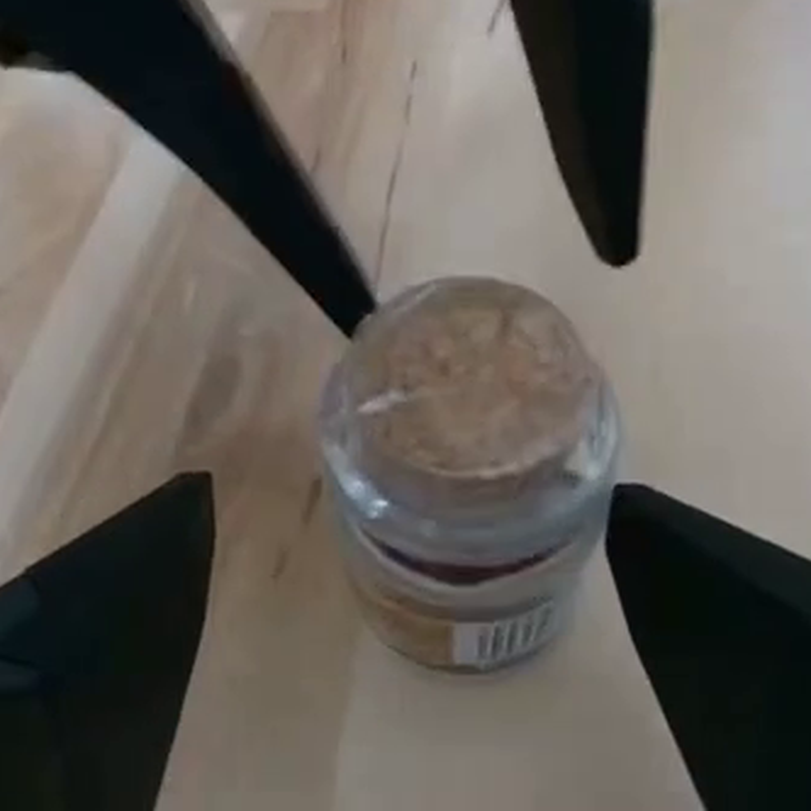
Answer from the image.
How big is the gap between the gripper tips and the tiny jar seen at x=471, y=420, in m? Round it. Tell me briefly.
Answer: The fingertips are 0.02 meters from the tiny jar seen at x=471, y=420.
